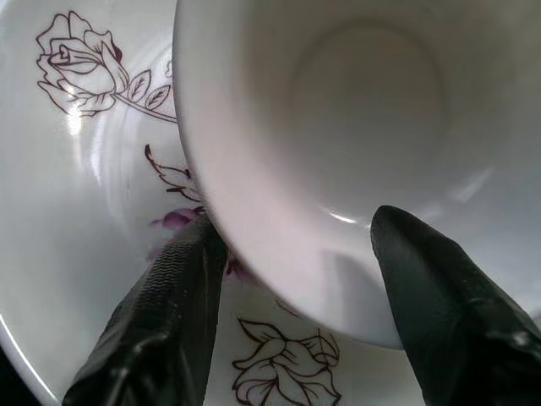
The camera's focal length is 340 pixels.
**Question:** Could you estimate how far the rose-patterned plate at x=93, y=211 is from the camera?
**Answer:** about 11.5 cm

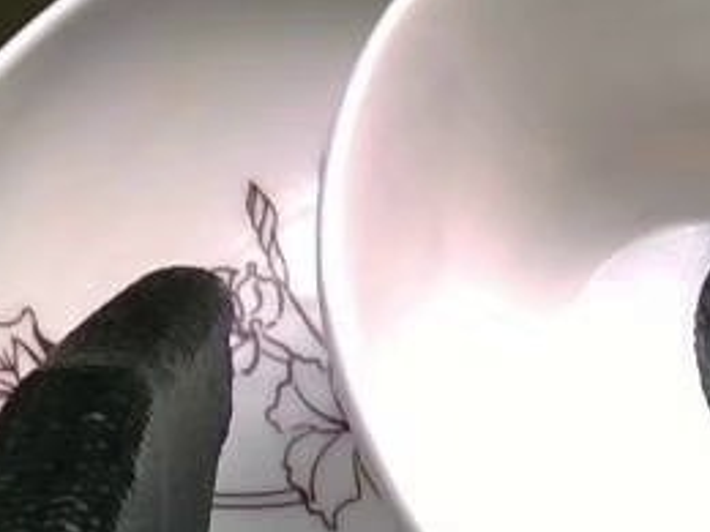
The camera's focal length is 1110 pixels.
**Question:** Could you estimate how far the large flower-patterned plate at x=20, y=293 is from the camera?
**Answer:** about 15.4 cm

